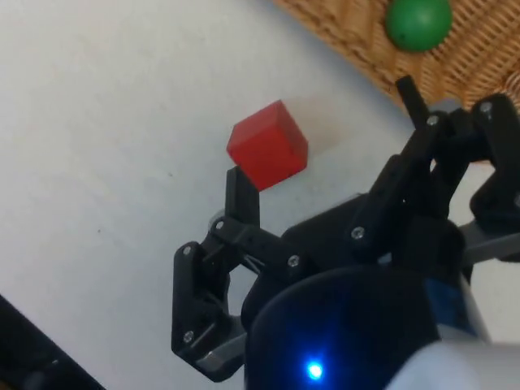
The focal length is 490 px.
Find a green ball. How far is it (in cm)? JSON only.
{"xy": [418, 22], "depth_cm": 33.9}
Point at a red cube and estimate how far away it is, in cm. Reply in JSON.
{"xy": [266, 144], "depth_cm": 39.2}
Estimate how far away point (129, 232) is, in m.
0.522
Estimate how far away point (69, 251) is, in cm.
54.6
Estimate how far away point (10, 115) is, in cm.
45.8
